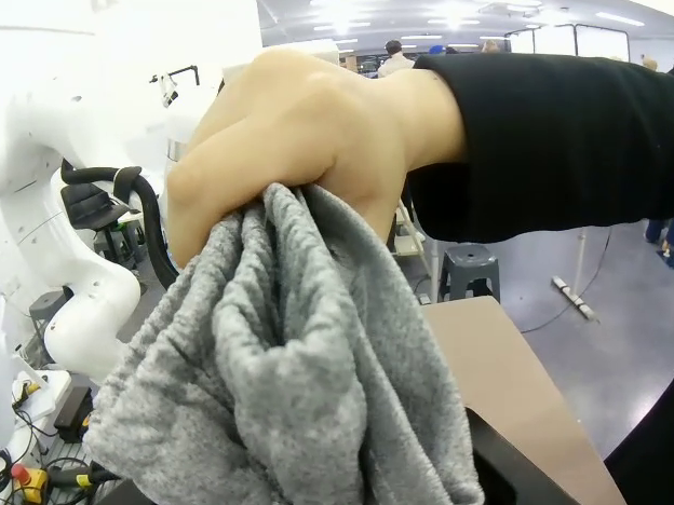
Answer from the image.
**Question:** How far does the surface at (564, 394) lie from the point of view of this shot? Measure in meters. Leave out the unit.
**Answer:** 1.51

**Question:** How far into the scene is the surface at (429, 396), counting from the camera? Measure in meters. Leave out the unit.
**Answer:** 0.08

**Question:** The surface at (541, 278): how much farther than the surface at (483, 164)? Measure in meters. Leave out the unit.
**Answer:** 2.24

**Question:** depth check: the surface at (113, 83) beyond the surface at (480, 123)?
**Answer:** yes

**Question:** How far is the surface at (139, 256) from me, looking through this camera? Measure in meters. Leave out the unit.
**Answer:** 3.47

